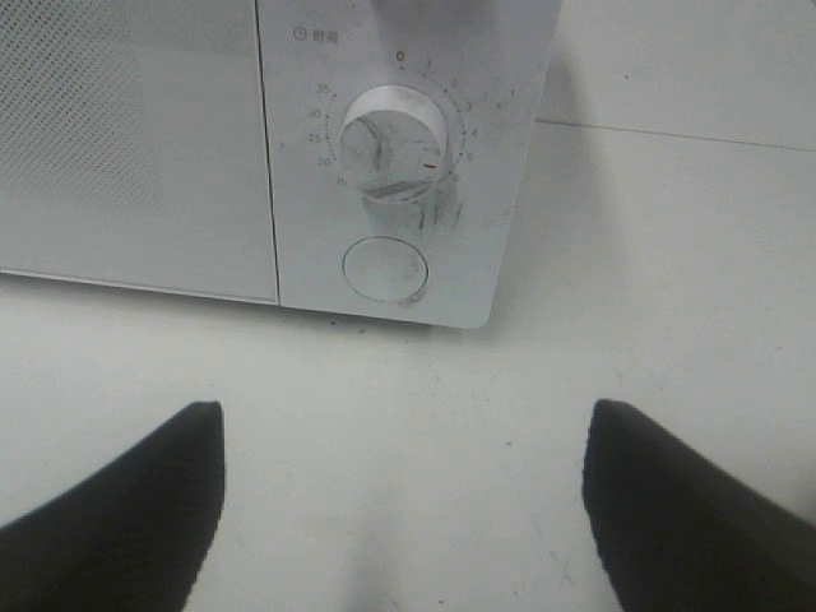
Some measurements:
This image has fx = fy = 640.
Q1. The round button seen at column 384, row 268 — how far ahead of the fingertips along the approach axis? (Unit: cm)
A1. It's 14.9 cm.

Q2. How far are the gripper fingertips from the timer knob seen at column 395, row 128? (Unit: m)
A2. approx 0.117 m

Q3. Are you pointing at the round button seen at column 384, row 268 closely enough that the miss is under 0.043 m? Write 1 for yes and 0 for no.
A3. 1

